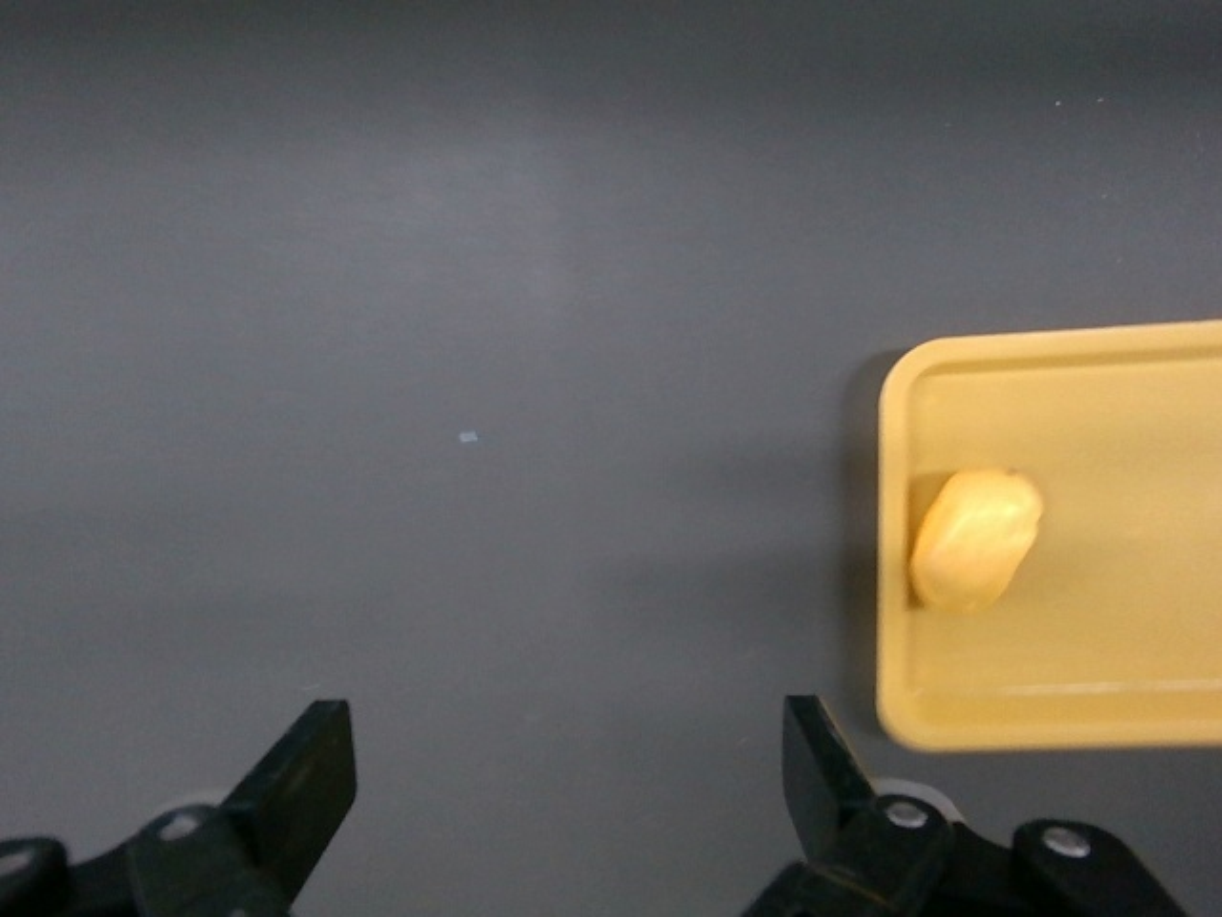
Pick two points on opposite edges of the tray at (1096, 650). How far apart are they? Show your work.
Actual span ≈ 26.3 cm
Edges: (1050, 333), (1050, 746)
Apparent span = 746 - 333 = 413 px
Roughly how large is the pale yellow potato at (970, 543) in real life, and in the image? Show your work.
Actual span ≈ 9.2 cm
Edges: (933, 607), (1013, 472)
Apparent span = √((1013 - 933)² + (607 - 472)²) = 157 px
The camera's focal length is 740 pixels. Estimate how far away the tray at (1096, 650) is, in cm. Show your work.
Depth = focal length · actual span / apparent span = 740 · 26.3 / 413 = 47.1 cm
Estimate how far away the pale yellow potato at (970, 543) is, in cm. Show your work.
Depth = focal length · actual span / apparent span = 740 · 9.2 / 157 = 43.4 cm
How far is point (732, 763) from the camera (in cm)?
51.5
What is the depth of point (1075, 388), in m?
0.446
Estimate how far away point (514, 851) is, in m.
0.541
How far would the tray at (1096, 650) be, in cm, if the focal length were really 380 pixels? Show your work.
Depth = focal length · actual span / apparent span = 380 · 26.3 / 413 = 24.2 cm
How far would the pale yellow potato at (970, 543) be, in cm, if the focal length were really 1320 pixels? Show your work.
Depth = focal length · actual span / apparent span = 1320 · 9.2 / 157 = 77.4 cm
